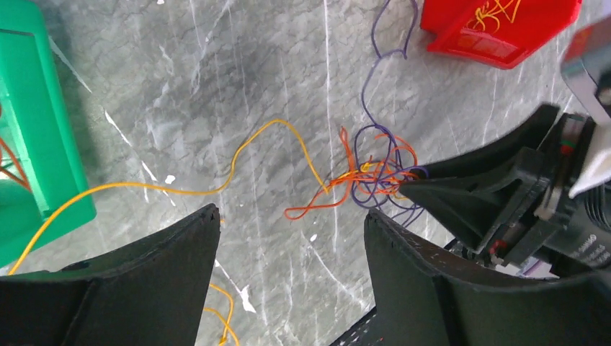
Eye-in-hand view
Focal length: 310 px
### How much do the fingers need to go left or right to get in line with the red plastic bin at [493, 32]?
Right: 0.185 m.

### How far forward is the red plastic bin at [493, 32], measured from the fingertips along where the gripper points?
0.213 m.

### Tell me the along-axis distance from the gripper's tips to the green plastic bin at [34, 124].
0.038 m.

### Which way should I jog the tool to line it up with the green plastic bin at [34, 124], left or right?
Left.

